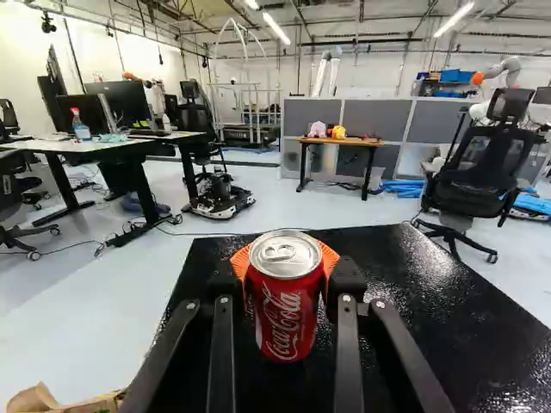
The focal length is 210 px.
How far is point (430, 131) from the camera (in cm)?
264.0
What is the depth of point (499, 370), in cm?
20.0
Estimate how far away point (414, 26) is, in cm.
581.1
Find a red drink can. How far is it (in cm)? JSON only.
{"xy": [286, 260], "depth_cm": 15.3}
